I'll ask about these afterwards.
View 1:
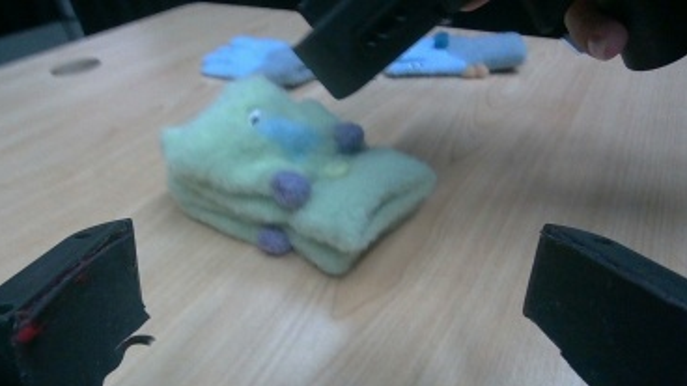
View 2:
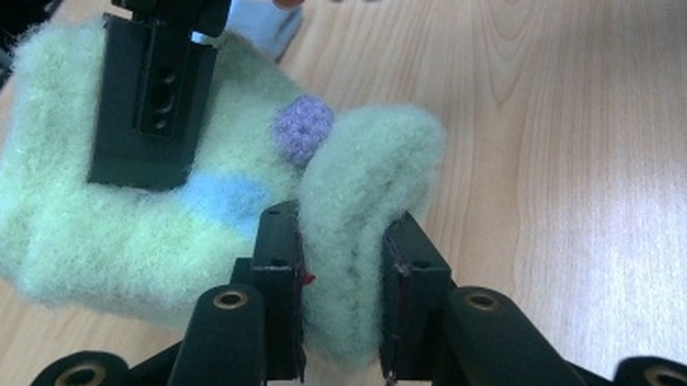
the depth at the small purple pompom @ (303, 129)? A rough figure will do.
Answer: Approx. 9 cm
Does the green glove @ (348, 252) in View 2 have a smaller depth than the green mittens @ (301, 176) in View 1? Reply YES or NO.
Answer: YES
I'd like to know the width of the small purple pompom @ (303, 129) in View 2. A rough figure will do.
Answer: Approx. 1 cm
